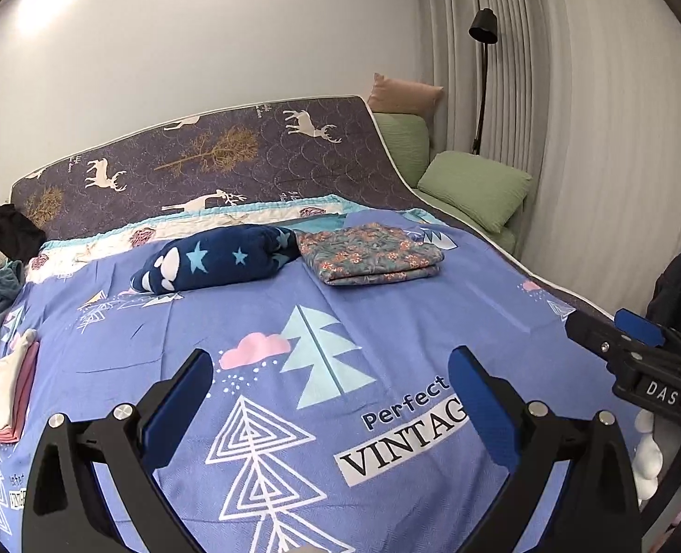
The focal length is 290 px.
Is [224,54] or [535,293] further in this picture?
[224,54]

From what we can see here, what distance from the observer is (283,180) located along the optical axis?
1.029 meters

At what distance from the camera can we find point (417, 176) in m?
1.326

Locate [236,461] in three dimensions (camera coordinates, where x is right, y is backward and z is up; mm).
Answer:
(-88, -198, -160)

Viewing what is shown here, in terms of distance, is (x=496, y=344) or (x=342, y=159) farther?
(x=342, y=159)

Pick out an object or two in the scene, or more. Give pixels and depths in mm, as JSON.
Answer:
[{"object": "folded floral garment", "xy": [371, 255], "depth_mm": 471}, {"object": "folded navy star-print garment", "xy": [225, 265], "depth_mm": 438}, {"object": "floor lamp", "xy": [483, 74], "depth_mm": 982}, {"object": "blue printed bedspread", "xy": [383, 339], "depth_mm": 334}]

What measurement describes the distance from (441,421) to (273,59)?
1.478 m

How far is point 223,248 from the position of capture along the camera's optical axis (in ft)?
1.433

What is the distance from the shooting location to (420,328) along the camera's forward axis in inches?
13.89

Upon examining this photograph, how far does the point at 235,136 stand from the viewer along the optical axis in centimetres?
103.5

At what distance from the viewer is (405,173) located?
1287 millimetres

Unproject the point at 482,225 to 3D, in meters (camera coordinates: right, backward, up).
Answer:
(0.547, -0.997, 0.192)

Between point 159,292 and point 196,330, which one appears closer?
point 196,330

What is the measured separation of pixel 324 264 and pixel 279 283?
77mm

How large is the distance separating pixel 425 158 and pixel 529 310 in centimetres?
117.0

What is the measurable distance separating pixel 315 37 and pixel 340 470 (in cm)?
160.5

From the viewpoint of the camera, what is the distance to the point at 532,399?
0.800ft

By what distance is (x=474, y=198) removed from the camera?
1.031m
